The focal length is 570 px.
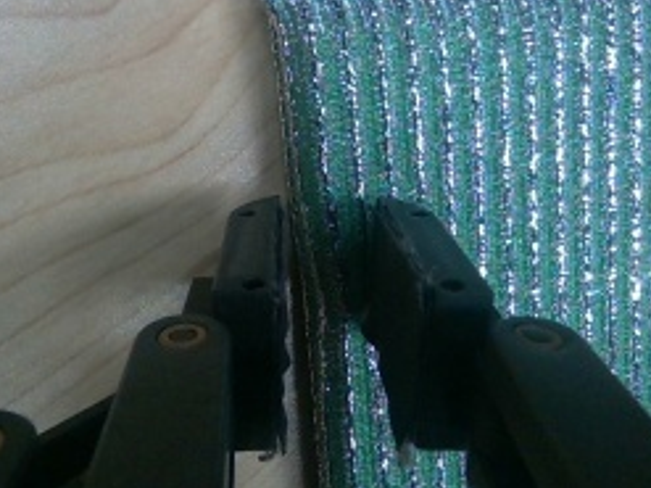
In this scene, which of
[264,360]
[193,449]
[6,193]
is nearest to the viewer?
[193,449]

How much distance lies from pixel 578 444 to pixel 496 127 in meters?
0.067

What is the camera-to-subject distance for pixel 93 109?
0.329 feet

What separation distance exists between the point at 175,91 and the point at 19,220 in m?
0.037

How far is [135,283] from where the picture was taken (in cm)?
10.7

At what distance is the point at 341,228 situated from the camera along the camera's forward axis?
100 millimetres

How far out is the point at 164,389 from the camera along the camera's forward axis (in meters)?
0.063

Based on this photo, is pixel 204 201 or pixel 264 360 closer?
pixel 264 360

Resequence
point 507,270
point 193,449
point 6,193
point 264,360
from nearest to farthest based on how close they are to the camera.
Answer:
1. point 193,449
2. point 264,360
3. point 6,193
4. point 507,270

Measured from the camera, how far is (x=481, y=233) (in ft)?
0.373

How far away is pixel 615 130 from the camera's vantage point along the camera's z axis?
0.401 feet

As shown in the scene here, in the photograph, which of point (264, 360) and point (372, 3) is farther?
point (372, 3)

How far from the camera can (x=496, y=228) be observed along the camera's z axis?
115mm

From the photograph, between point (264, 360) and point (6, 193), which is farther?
point (6, 193)

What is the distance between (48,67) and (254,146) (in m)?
0.040

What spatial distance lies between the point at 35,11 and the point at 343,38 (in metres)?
0.054

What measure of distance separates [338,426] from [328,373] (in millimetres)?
10

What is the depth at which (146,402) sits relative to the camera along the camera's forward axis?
0.199 ft

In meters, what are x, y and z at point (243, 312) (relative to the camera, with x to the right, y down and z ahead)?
(-0.011, 0.009, 0.074)

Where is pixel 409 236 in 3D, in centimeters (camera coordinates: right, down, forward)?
(1.3, -0.1, 8.9)

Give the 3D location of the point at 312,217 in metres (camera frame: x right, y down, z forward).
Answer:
(-0.002, -0.005, 0.098)

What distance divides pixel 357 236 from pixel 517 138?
0.126ft

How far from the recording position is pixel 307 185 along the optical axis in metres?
0.097
